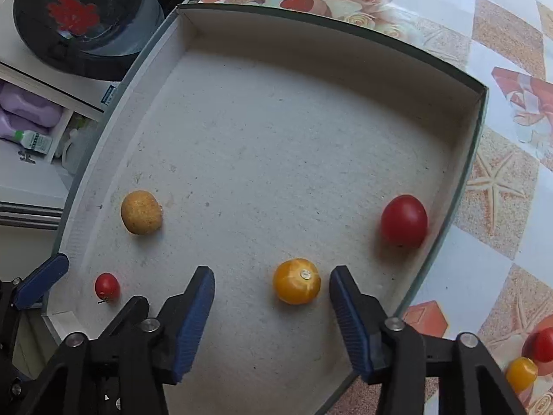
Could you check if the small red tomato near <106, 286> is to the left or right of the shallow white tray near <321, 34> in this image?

Left.

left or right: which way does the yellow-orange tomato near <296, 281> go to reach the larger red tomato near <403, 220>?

Right.

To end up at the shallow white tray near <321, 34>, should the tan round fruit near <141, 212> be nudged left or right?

Right.

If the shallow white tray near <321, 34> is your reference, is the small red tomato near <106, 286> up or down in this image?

Down.

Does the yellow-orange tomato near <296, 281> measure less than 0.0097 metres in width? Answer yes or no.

No.

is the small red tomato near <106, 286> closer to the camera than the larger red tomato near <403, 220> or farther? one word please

Farther.

